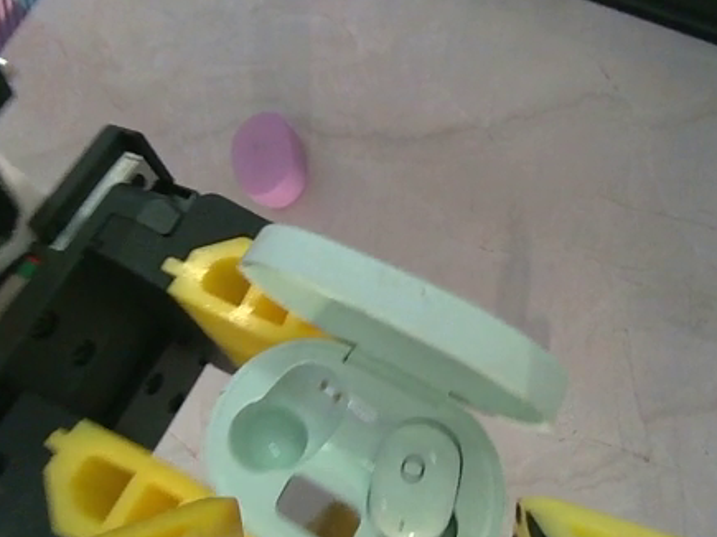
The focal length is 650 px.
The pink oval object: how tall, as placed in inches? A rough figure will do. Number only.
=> 1
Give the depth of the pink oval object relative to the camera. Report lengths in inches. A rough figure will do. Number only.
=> 15
